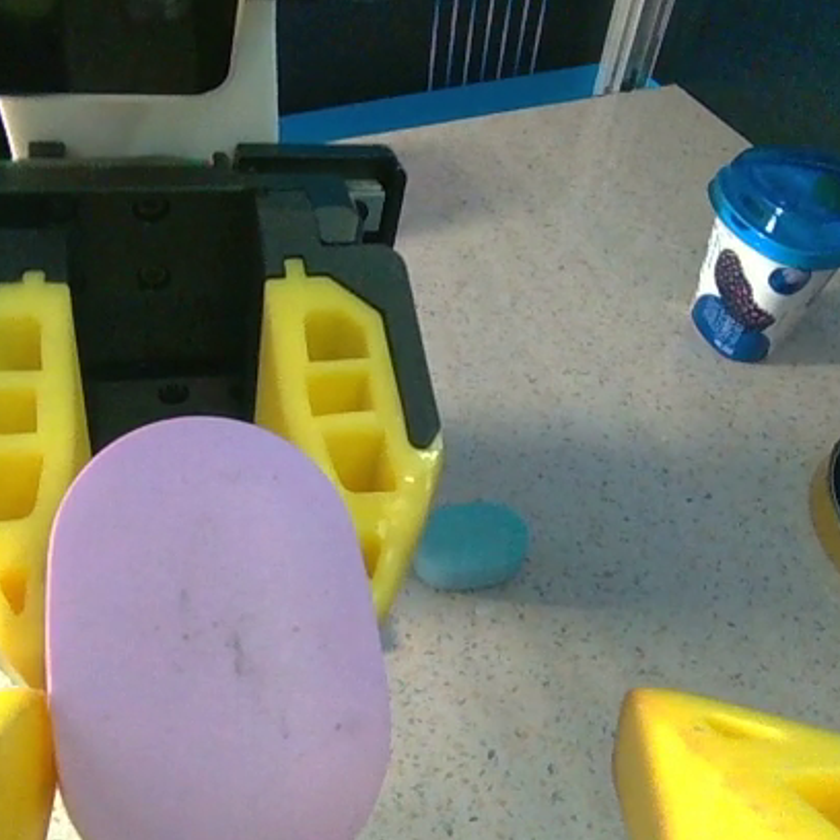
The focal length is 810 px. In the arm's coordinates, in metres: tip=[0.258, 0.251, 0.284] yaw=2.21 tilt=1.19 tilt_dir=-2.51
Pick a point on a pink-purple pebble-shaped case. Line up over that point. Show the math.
Pink-purple pebble-shaped case: at (221, 711)
Where the gripper would land: (338, 731)
Gap right in the picture ≈ -0.013 m
Gap up in the picture ≈ 0.001 m
Picture right, in the arm's axes = (cos(yaw), sin(yaw)) = (cos(2.21), sin(2.21)) = (-0.597, 0.803)
Picture up, in the arm's axes = (-sin(yaw), cos(yaw)) = (-0.803, -0.597)
Move = gap right × picture right + gap up × picture up = -0.013 × (-0.597, 0.803) + 0.001 × (-0.803, -0.597) = (0.007, -0.011) m
Goal = tip + move = (0.258, 0.251) + (0.007, -0.011) = (0.265, 0.240) m
Distance to move = √(0.007² + (-0.011)²) = 0.013 m
Already lined up (within 0.02 m)? 0.013 < 0.02, so yes
